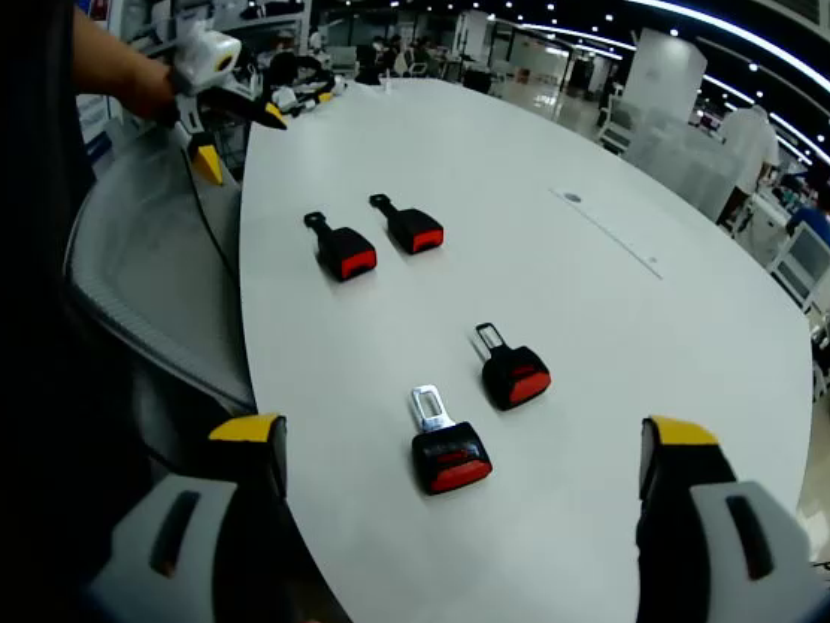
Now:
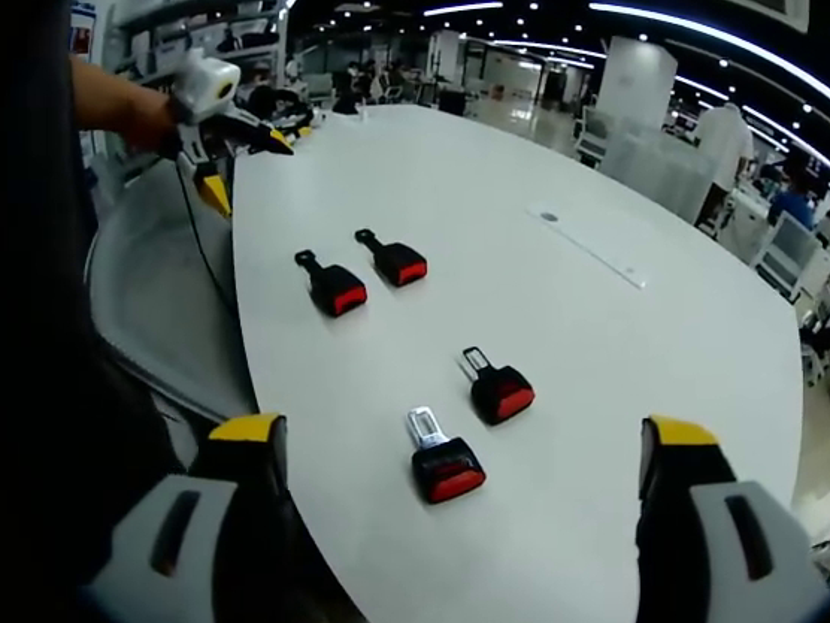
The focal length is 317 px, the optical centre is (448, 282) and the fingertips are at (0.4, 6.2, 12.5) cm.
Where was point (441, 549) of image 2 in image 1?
[439, 545]
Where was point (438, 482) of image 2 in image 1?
[440, 471]
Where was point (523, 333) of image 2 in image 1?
[539, 312]
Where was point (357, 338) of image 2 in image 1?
[363, 306]
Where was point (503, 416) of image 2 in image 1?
[516, 401]
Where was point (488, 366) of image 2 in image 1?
[503, 345]
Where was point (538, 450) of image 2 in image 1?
[550, 437]
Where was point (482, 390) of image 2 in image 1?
[495, 371]
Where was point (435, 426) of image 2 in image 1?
[440, 407]
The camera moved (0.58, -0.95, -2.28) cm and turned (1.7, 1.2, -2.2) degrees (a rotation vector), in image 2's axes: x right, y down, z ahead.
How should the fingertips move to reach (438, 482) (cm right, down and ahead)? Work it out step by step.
Match in image 1: (440, 471)
Lens distortion: too large to triangulate
Estimated depth: about 20.7 cm
Right of the camera: about -0.7 cm
Down from the camera: about 15.3 cm
From the fingertips = (right, down, depth) - fingertips = (-0.7, 15.3, 20.7) - (0.4, 6.2, 12.5) = (-1.1, 9.1, 8.2) cm
Between the fingers? no
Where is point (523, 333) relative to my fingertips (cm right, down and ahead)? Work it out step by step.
Match in image 1: (539, 312)
Lens distortion: small
With the camera's turn undone = (539, 312) rotated by (-1.7, -1.2, 2.2) degrees = (531, 325)
Shift in x = 531 - 523 = 8 px, too small to triangulate
Estimated depth: about 37.8 cm
Right of the camera: about 9.2 cm
Down from the camera: about 6.3 cm
From the fingertips = (right, down, depth) - fingertips = (9.2, 6.3, 37.8) - (0.4, 6.2, 12.5) = (8.8, 0.1, 25.3) cm
Between the fingers? no
